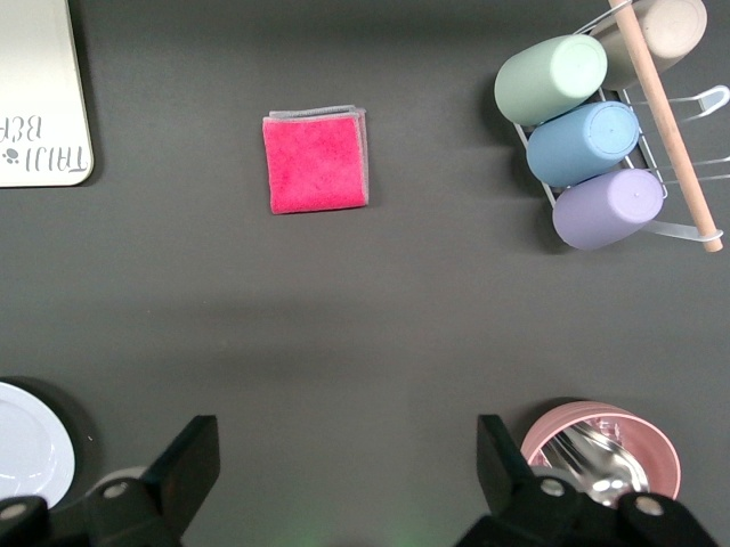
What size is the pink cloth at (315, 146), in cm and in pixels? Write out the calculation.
Actual size ≈ 12.0 cm
Endpoints: (313, 110), (320, 210)
Size in the image = sqrt((320 - 313)^2 + (210 - 110)^2) = 100 px
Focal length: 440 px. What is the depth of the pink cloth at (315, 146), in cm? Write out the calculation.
Distance = focal length * actual size / size in the image = 440 * 12.0 / 100 = 52.8 cm
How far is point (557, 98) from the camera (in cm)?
39.7
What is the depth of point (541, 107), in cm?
42.4
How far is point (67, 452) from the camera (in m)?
0.62
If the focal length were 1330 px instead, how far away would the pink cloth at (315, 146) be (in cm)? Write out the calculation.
Distance = focal length * actual size / size in the image = 1330 * 12.0 / 100 = 159.6 cm
